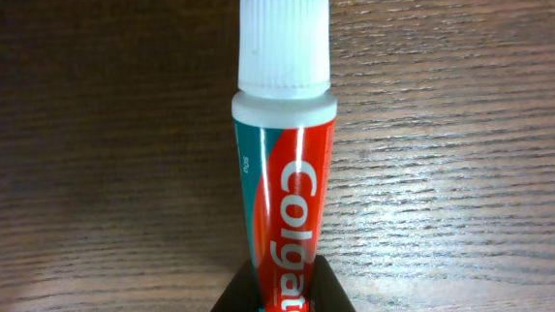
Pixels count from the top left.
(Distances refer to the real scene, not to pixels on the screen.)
How far is the spot at (x=477, y=206) to the spot at (x=82, y=153)? Round it. -> Approx. 5 inches
Checking: how far is the spot at (x=548, y=259) from the spot at (x=303, y=99)? Round it. -> Approx. 4 inches
How far is the spot at (x=548, y=259) from where the picture was taken? Round it. -> Approx. 4 inches
Depth to the spot at (x=477, y=206), please. Round it. -> Approx. 4 inches
Which one is more in the foreground, the spot at (x=82, y=153) or the spot at (x=371, y=309)? -> The spot at (x=82, y=153)
